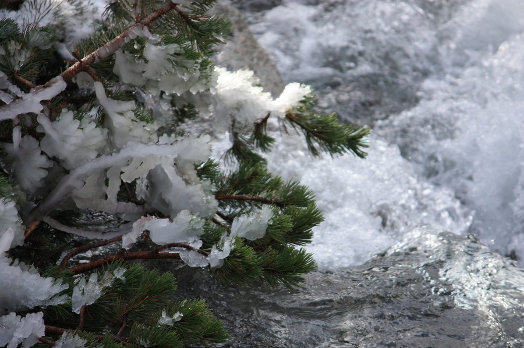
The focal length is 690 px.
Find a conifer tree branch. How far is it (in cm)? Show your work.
Location: (133, 257)
Opposite edges: (61, 266), (206, 252)
Size in pixels = √((206 - 61)² + (266 - 252)²) = 146 px
Physical size ≈ 20.9 cm
Distance from the camera = focal length · physical size / size in pixels = 690 · 20.9 / 146 = 98.8 cm
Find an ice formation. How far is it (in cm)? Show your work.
Location: (248, 99)
Opposite edges: (211, 97), (310, 93)
Size in pixels = √((310 - 211)² + (97 - 93)²) = 99 px
Physical size ≈ 17.6 cm
Distance from the camera = focal length · physical size / size in pixels = 690 · 17.6 / 99 = 122.7 cm
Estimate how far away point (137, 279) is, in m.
0.952
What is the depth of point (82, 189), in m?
0.997
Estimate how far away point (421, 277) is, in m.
1.339
